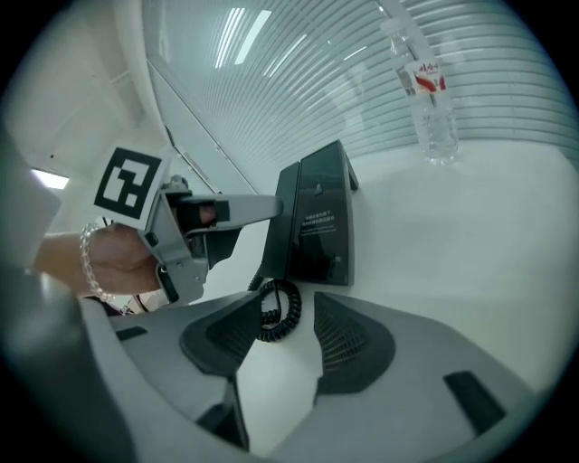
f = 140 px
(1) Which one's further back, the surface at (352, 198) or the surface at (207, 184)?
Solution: The surface at (207, 184)
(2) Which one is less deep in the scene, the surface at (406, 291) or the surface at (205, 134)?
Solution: The surface at (406, 291)
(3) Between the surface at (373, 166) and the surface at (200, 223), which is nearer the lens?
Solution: The surface at (200, 223)
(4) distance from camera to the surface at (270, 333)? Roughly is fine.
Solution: ~125 millimetres
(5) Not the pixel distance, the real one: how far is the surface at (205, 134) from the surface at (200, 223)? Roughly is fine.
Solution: ~1122 millimetres
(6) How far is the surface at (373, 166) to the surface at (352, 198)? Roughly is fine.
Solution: ~111 millimetres
